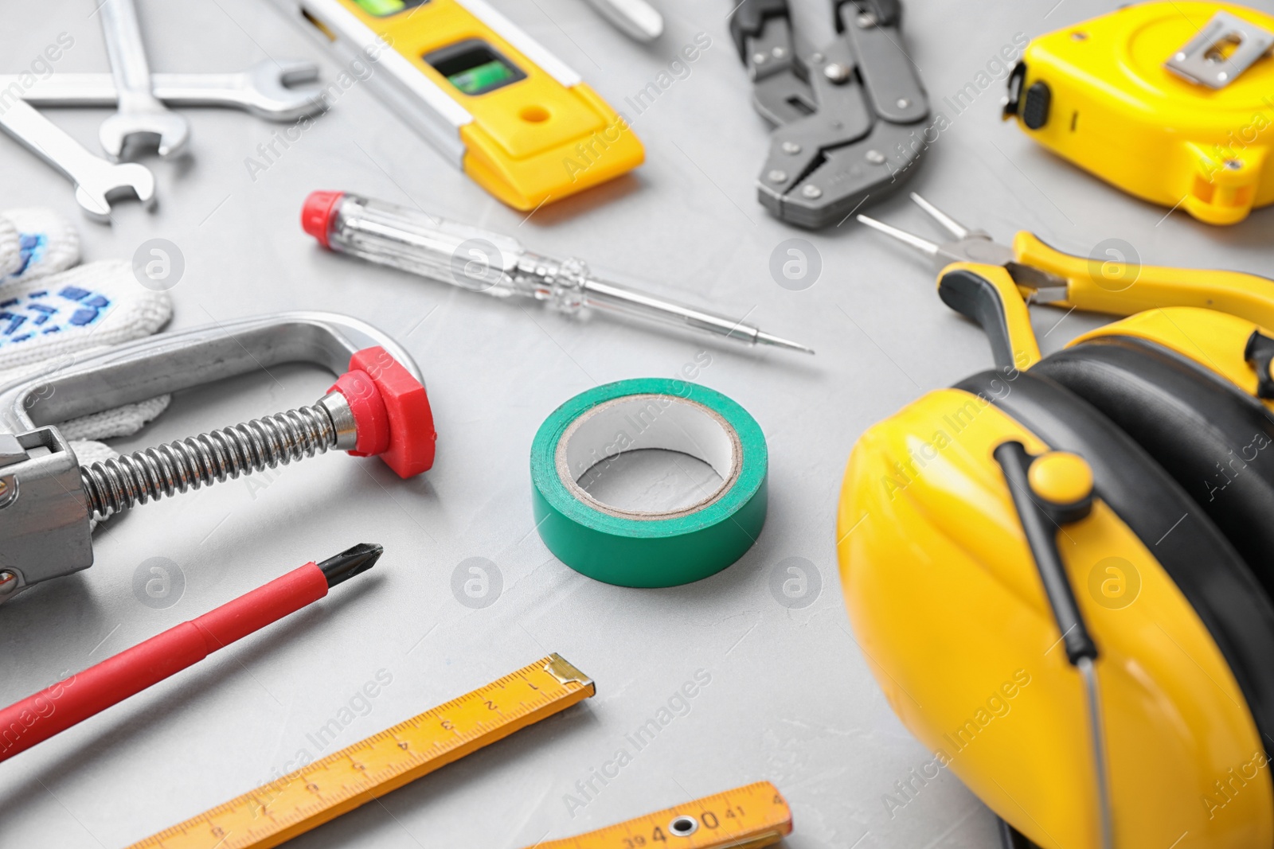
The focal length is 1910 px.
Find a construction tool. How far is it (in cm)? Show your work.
Location: (496, 263)
Endpoints: (301, 214), (813, 352)
Size in pixels = sqrt((813 - 301)^2 + (352 - 214)^2) = 530 px
Real size: about 17.4 cm
Distance = focal length * real size / size in pixels = 1910 * 17.4 / 530 = 62.7 cm
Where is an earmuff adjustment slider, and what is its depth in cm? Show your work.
Location: (1046, 543)
Endpoints: (1018, 442), (1084, 658)
Size in pixels = sqrt((1084 - 1018)^2 + (658 - 442)^2) = 226 px
Real size: about 4.7 cm
Distance = focal length * real size / size in pixels = 1910 * 4.7 / 226 = 39.7 cm
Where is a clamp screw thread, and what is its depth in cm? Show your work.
Location: (205, 458)
Endpoints: (86, 492), (333, 426)
Size in pixels = sqrt((333 - 86)^2 + (492 - 426)^2) = 256 px
Real size: about 7.1 cm
Distance = focal length * real size / size in pixels = 1910 * 7.1 / 256 = 53.0 cm
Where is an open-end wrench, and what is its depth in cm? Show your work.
Location: (194, 89)
Endpoints: (0, 89), (322, 89)
Size in pixels = 322 - 0 = 322 px
Real size: about 11.8 cm
Distance = focal length * real size / size in pixels = 1910 * 11.8 / 322 = 70.0 cm
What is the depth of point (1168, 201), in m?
0.64
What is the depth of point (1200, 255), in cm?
62.8
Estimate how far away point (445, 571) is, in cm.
53.8
